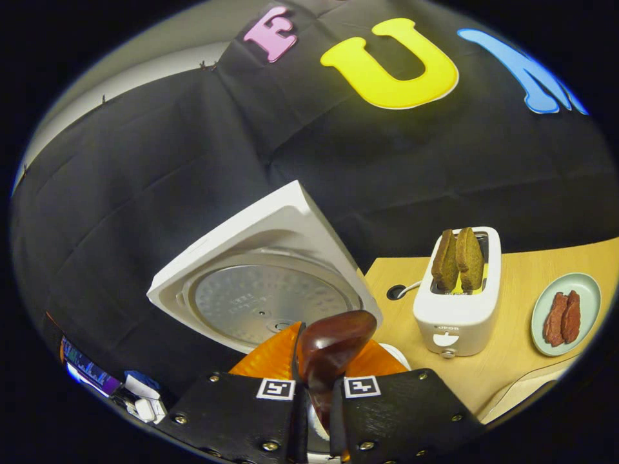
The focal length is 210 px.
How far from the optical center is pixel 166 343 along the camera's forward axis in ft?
2.380

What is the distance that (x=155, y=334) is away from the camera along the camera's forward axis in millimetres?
705

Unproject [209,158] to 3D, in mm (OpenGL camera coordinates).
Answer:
(-435, 360, -771)

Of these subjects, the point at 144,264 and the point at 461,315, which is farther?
the point at 144,264

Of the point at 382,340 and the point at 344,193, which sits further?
the point at 344,193

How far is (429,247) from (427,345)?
30.2 cm

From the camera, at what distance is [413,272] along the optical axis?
0.471 meters

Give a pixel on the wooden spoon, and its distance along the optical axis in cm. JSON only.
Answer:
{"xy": [334, 344], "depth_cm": 6.9}

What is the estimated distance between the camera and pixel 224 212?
826 mm

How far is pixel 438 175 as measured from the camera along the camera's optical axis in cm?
37.0

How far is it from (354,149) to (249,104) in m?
0.455

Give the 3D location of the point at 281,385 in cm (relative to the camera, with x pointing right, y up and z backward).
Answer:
(-1.2, -7.0, -6.2)

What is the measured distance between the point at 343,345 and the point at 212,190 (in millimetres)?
904

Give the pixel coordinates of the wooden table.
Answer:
(514, 367)

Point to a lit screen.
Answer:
[88,370]

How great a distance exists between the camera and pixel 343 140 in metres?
0.480

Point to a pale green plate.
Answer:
[586, 290]

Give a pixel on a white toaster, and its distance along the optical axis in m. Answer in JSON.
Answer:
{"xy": [459, 309], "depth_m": 0.190}

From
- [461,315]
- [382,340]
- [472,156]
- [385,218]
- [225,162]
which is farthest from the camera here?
[225,162]

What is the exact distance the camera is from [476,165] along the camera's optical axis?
298 mm

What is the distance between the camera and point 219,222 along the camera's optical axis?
85.5 cm

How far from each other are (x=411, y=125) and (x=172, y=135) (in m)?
1.085

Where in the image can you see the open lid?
(262, 297)
